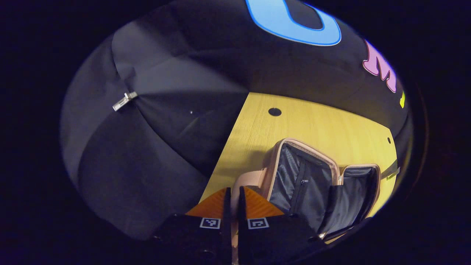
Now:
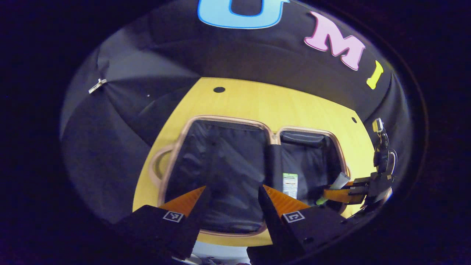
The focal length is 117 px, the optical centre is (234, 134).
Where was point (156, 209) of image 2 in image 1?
on the gripper
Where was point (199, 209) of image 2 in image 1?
on the gripper
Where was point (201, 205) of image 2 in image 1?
on the gripper
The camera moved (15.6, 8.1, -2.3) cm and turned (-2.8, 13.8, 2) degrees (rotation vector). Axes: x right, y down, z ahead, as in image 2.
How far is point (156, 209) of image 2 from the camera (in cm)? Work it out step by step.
Same point in image 1: it moves with the camera, so can't triangulate
Depth by eye ≈ 6.0 cm
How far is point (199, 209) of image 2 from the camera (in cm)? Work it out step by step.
Same point in image 1: it moves with the camera, so can't triangulate
Depth by eye ≈ 8.4 cm
